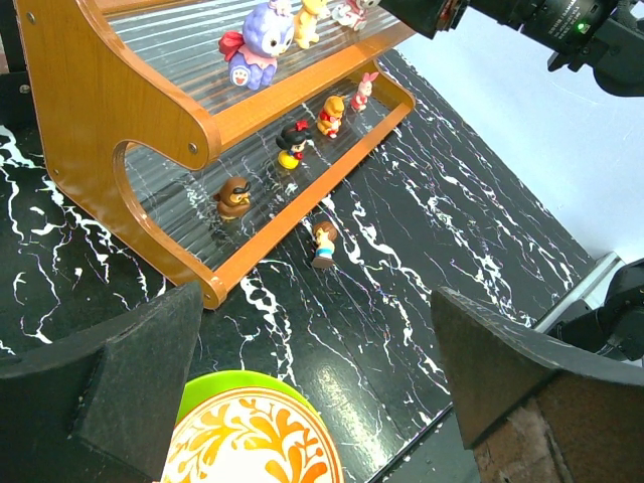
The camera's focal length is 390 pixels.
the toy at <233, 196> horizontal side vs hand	left
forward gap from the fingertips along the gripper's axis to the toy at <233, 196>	7in
